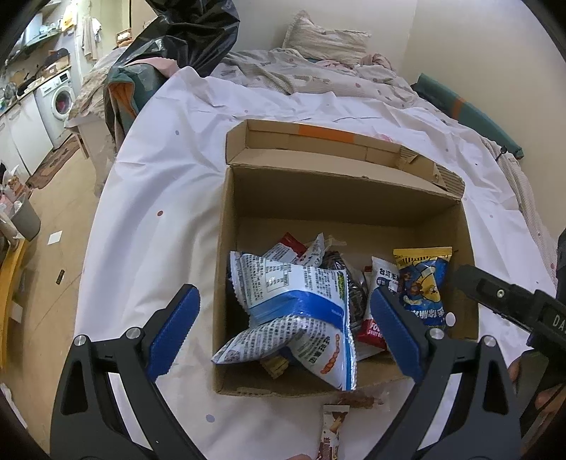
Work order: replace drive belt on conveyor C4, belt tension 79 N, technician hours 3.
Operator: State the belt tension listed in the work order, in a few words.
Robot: 79 N
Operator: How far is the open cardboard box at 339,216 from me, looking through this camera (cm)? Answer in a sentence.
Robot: The photo places the open cardboard box at 339,216 at a depth of 26.4 cm.
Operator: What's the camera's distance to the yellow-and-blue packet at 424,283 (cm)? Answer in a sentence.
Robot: Relative to the camera, the yellow-and-blue packet at 424,283 sits at a depth of 19.7 cm.
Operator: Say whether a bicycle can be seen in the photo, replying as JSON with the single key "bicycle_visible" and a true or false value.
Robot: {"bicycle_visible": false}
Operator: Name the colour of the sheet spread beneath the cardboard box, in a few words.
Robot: White
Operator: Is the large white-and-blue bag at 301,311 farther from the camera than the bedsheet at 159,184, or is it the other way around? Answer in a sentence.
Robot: Out of the large white-and-blue bag at 301,311 and the bedsheet at 159,184, the one further from the camera is the bedsheet.
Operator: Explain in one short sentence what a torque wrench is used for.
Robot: A torque wrench is used to tighten bolts or nuts to a specific torque.
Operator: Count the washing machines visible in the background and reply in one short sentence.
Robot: There is one washing machine in the background.
